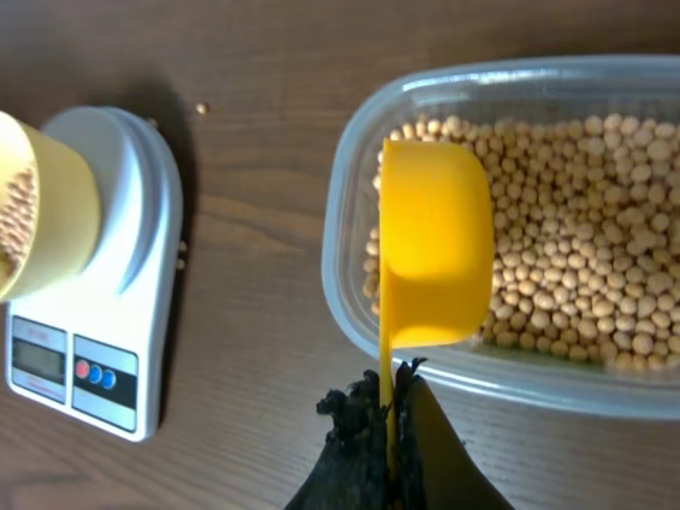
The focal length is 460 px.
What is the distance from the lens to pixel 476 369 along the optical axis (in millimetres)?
163

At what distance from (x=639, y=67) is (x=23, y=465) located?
0.489 m

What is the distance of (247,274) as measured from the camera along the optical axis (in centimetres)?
30.0

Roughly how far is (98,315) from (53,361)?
64mm

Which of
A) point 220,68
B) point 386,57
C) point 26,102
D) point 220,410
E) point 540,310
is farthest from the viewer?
point 26,102

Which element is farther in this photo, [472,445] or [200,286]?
[200,286]

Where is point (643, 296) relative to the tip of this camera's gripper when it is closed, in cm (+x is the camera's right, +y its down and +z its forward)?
(10.2, -1.9, 6.2)

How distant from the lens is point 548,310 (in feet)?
0.580

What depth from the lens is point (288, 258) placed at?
28.6 centimetres

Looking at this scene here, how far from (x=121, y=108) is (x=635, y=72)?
351 mm

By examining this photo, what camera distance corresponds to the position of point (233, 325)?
0.302 meters

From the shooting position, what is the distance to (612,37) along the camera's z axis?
210 mm

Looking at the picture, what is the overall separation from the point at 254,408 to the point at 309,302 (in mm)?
77

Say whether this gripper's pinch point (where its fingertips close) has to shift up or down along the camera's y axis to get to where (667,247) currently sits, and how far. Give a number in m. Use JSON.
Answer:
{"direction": "up", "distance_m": 0.037}

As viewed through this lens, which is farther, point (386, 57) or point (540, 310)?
point (386, 57)

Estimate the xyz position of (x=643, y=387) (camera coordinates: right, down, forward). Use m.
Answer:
(0.097, 0.042, 0.138)

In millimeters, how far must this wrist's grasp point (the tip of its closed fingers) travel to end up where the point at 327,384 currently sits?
178

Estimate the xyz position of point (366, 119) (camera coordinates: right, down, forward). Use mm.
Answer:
(11, -55, 187)

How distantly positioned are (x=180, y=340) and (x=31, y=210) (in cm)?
13.1

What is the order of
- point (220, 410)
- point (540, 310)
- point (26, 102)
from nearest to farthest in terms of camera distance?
point (540, 310) → point (220, 410) → point (26, 102)

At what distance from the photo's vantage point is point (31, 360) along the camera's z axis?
364mm

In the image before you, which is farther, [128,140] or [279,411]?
[128,140]

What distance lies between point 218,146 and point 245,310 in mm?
113

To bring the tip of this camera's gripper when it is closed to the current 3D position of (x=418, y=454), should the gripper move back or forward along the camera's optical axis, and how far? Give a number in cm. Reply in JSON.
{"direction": "back", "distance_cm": 3.0}

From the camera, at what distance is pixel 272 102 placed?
0.300 metres

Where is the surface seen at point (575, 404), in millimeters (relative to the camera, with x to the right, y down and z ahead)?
(78, 49, 145)

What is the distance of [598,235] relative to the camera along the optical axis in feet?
0.553
